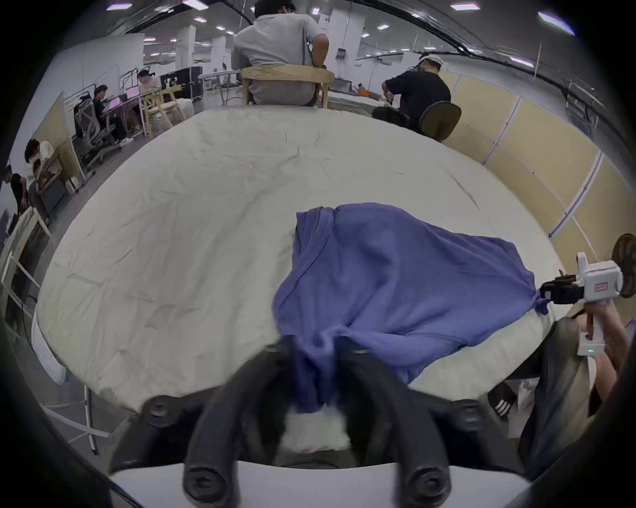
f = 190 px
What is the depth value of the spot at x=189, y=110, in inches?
85.6 in
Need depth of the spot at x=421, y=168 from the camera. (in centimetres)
44.2 cm
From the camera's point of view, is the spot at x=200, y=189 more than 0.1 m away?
Yes
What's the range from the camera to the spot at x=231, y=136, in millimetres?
390 mm
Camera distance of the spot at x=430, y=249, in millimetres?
195 mm
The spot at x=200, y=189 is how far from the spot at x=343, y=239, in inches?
9.3 in
